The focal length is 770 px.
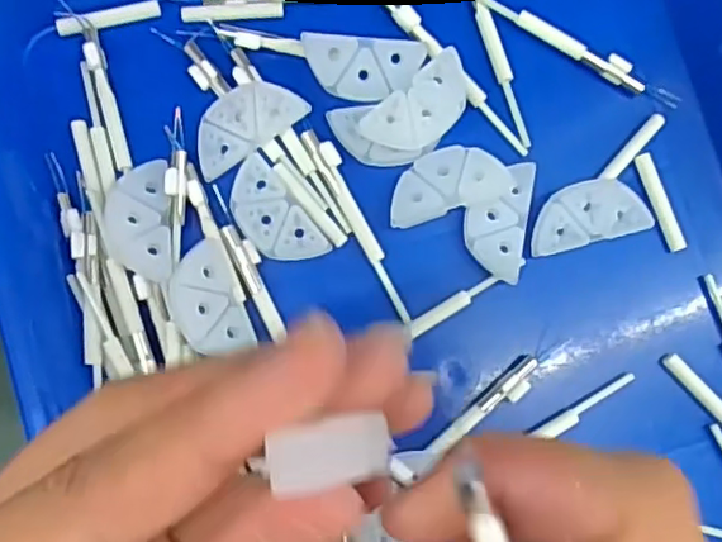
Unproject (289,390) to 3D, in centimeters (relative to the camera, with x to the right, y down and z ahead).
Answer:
(-1.1, 1.8, 11.4)

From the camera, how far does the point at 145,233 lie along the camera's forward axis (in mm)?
240

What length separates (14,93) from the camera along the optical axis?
24.2 centimetres

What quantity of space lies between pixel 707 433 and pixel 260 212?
160mm

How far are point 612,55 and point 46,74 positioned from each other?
187mm

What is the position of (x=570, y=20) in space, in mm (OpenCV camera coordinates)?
(70, -83, 257)

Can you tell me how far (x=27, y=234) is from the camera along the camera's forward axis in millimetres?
235

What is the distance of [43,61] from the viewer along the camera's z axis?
25.3 centimetres

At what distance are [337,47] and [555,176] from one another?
8.3 cm

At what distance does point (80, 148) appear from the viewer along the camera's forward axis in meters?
0.25

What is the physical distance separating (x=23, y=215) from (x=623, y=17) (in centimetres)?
20.4

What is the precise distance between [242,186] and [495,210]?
3.21 inches

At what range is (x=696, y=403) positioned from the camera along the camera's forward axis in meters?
0.25

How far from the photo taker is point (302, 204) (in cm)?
24.8

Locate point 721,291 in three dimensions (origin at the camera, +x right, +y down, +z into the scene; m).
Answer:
(0.118, 0.007, 0.253)

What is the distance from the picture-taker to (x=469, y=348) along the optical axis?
0.820ft

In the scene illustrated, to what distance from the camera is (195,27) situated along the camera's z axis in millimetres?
254

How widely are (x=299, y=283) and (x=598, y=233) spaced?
9.8 cm
